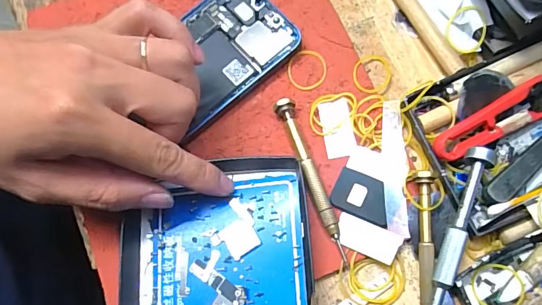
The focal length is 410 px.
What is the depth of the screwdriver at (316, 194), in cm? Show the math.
Edges: (278, 100), (348, 267)
Actual span across the line of sight ≈ 11.1 cm
Apparent span = √((348 − 278)² + (267 − 100)²) = 181 px
Distance = focal length × actual span ÷ apparent span = 410 × 11.1 ÷ 181 = 25.1 cm
